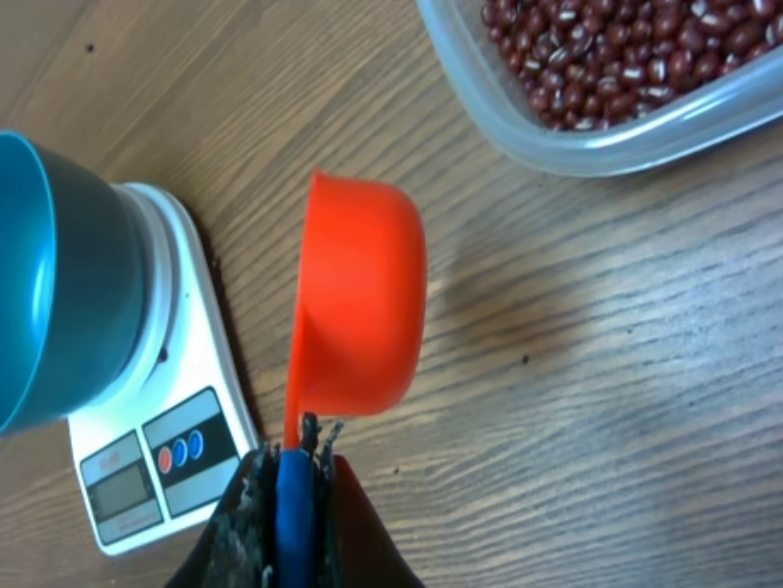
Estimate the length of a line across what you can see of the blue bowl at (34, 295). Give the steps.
True span ≈ 13.7 cm
Opposite edges: (34, 145), (34, 425)
Apparent span = 425 - 145 = 280 px
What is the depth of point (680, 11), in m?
0.155
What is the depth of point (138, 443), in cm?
32.9
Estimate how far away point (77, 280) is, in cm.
25.5
